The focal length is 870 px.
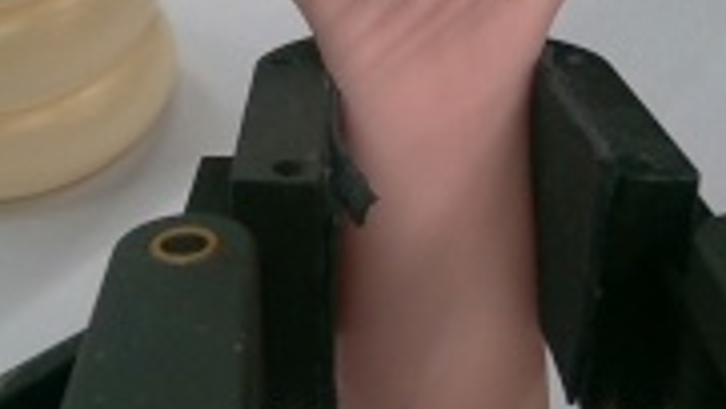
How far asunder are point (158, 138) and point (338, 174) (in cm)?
19.8

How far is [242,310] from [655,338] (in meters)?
0.040

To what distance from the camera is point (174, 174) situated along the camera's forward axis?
26.7 cm

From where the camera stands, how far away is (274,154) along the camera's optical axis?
80 millimetres

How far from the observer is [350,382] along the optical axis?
94 millimetres

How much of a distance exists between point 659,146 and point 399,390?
36 millimetres

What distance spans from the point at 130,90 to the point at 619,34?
0.175 meters

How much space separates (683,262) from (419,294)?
1.05 inches

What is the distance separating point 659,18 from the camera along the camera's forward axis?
12.64 inches

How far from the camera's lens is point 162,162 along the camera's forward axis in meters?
0.270

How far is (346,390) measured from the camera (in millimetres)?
95

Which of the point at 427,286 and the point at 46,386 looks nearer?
the point at 46,386

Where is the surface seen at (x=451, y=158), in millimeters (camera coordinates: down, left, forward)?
(-5, -9, 90)

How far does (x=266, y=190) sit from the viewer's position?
0.076 meters

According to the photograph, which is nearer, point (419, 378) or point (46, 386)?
point (46, 386)

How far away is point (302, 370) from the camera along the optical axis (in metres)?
0.082

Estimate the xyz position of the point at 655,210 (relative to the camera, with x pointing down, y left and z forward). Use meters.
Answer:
(0.000, -0.025, 0.077)

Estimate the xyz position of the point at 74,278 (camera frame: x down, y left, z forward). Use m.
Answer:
(0.020, 0.079, 0.240)

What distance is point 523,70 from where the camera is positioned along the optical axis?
89mm
